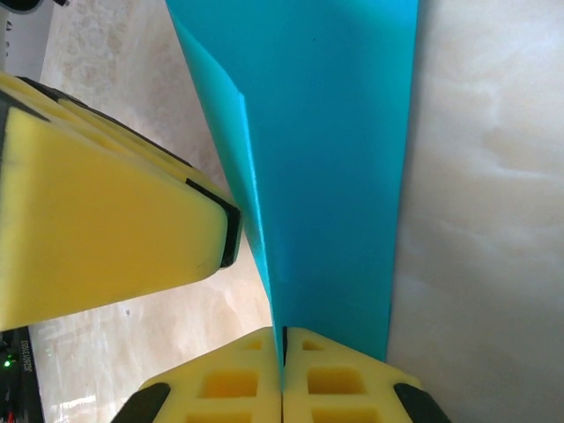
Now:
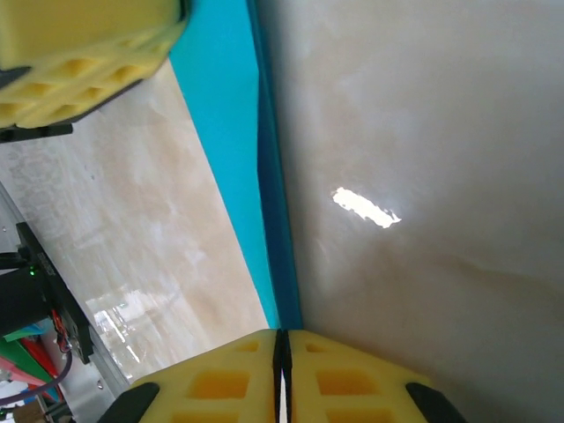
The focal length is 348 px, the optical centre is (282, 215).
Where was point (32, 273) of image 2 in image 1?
[7, 363]
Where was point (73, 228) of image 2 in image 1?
[79, 341]
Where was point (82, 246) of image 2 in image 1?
[81, 363]
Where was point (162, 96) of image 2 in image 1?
[239, 295]
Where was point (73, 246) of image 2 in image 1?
[70, 357]
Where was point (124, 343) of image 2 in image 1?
out of view
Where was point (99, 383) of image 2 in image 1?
out of view
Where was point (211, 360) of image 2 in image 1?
on the gripper
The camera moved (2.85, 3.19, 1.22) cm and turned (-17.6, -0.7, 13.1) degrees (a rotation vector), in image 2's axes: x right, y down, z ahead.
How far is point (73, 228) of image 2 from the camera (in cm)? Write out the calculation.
Same point in image 1: (79, 341)
Lens distortion: small
Corrected for the turn = (79, 341) rotated by (17.6, 0.7, -13.1) degrees = (119, 267)
Disparity in x = 119 - 73 = 46 px
Pixels from centre = 119 - 282 = -163 px
Depth = (focal length * move right - pixels from centre * move ahead) / disparity = (348 * 2.85 - (-163) * 1.22) / 46 = (991.8 - (-198.86)) / 46 = 1190.66 / 46 = 25.9 cm
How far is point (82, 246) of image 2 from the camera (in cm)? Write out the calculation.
Same point in image 1: (81, 363)
Lens distortion: small
Corrected for the turn = (81, 363) rotated by (17.6, 0.7, -13.1) degrees = (128, 285)
Disparity in x = 128 - 82 = 46 px
Pixels from centre = 128 - 282 = -154 px
Depth = (focal length * move right - pixels from centre * move ahead) / disparity = (348 * 2.85 - (-154) * 1.22) / 46 = (991.8 - (-187.88)) / 46 = 1179.68 / 46 = 25.6 cm
